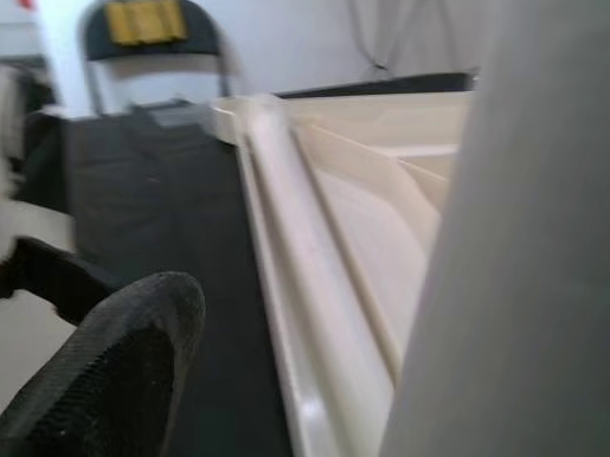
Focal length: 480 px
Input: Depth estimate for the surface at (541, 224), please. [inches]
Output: 2.4 inches
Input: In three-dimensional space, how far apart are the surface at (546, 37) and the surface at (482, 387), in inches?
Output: 2.5 inches
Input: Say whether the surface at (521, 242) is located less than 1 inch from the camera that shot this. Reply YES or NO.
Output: NO
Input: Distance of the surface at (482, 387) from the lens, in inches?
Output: 2.6 inches
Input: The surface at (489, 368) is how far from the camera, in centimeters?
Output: 6.5 centimeters
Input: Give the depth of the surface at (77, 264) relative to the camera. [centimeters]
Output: 19.4 centimeters
